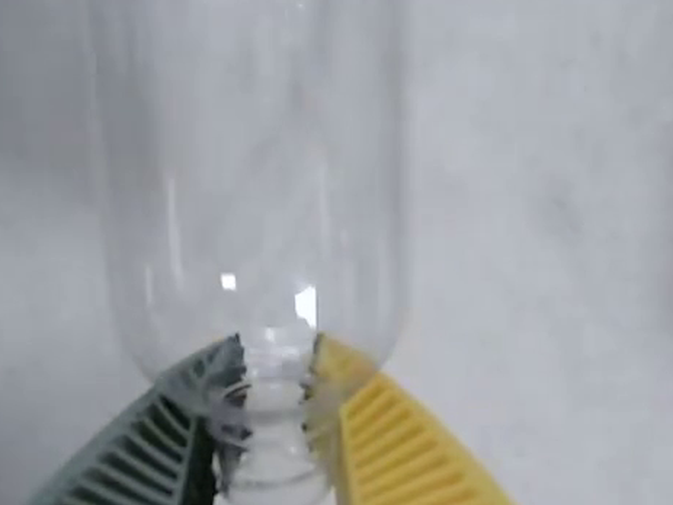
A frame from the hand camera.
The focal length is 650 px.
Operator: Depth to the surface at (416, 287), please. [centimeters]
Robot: 17.1 cm.
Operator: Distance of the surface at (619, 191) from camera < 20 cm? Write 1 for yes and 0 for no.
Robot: 1
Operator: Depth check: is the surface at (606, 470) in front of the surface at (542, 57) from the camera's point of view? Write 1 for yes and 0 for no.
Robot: 0
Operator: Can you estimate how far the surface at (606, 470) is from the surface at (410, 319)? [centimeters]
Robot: 7.4 cm.
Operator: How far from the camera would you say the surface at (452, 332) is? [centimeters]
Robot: 17.6 cm.
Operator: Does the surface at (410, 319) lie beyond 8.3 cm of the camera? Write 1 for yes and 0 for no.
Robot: 1
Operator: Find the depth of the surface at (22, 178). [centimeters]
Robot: 15.7 cm.
